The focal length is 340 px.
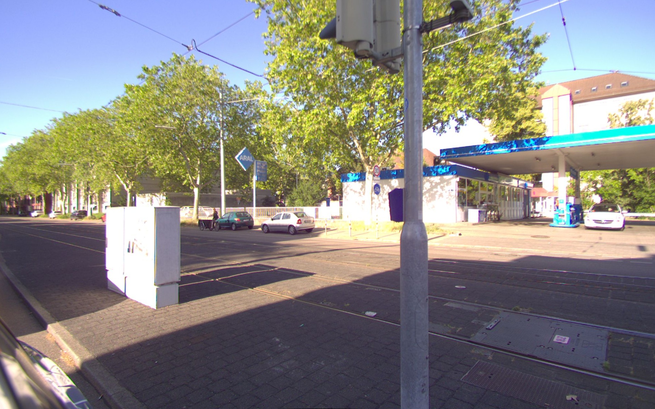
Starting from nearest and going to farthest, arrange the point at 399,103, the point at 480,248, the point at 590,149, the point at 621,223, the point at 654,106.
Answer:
the point at 399,103, the point at 480,248, the point at 621,223, the point at 590,149, the point at 654,106

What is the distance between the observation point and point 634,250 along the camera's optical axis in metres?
11.6

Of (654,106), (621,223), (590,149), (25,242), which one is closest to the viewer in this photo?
(25,242)

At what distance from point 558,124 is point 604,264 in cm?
5076

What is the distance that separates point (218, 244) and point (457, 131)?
15.3m

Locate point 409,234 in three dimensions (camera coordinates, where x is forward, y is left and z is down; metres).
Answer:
(18.72, -4.81, 1.67)

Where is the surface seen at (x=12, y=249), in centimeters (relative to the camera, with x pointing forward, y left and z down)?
(1272, 1159, 169)

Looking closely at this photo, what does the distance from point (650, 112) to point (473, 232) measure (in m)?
40.8

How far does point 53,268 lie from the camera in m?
8.11

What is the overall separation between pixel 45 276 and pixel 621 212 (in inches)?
987

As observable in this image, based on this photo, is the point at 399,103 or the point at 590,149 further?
the point at 590,149

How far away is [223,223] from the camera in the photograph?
26730 mm

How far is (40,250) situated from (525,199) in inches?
1809

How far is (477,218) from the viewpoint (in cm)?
2338

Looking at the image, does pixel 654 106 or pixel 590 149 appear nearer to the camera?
pixel 590 149

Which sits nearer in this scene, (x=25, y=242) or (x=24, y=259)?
(x=24, y=259)

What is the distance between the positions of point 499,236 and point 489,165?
39.0 ft

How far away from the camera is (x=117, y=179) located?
43.9m

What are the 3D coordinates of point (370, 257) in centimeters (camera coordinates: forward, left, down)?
(957, -136, 149)

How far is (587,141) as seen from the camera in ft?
58.9

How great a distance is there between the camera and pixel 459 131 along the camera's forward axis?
67.5ft

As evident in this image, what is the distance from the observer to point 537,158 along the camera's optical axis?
23.2 metres

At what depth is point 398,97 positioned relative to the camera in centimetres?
185
